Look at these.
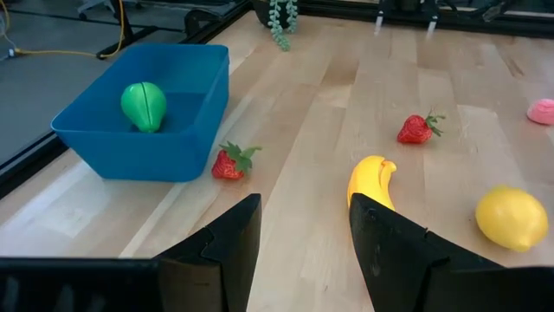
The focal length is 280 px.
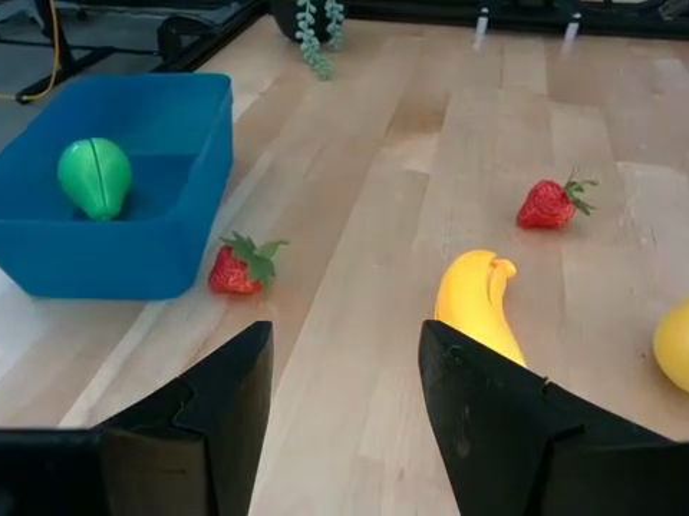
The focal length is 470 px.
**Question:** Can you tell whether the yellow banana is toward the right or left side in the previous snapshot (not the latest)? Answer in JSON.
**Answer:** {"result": "right"}

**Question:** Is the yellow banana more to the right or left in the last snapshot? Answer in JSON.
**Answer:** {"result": "right"}

